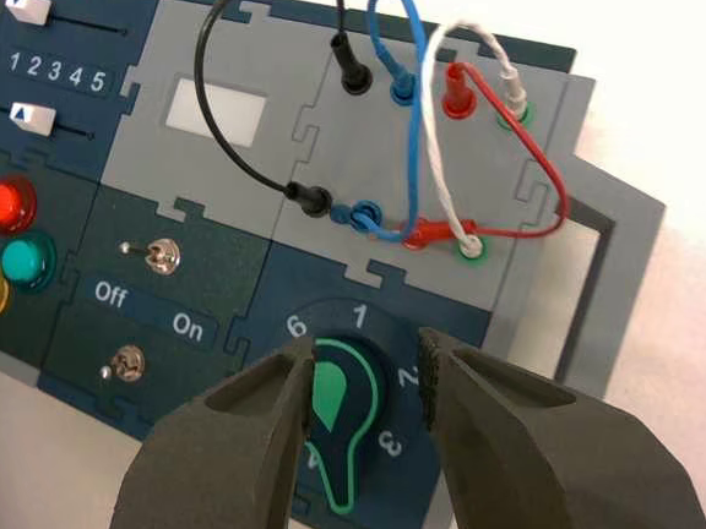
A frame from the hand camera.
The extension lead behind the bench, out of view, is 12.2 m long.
**Question:** Estimate depth: the green knob located at (343, 405).
**Answer:** Roughly 196 millimeters.

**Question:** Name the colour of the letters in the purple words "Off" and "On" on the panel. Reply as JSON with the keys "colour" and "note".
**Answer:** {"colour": "white", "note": "The words \"Off\" and \"On\" are white, not purple."}

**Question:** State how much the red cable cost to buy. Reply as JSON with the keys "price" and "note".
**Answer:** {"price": null, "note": "The photo can't show what the red cable cost."}

**Question:** How far does the camera sit from the toggle switch located at (163, 254)?
**Answer:** That's 239 millimeters.

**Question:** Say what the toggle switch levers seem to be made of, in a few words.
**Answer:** Shiny metal

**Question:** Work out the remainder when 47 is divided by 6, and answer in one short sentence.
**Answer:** The remainder is 5.

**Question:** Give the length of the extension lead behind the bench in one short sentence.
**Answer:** The extension lead is 12.2 m long.

**Question:** Range to the spot at (479, 47)?
**Answer:** The camera is 215 millimeters from the spot at (479, 47).

